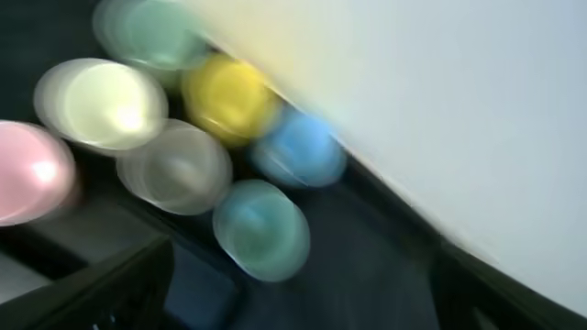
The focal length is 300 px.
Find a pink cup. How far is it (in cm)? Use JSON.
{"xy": [38, 168], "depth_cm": 22.1}
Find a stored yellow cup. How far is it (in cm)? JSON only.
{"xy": [231, 100], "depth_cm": 29.4}
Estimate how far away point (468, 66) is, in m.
0.213
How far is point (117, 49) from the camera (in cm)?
26.8
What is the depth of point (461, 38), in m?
0.201
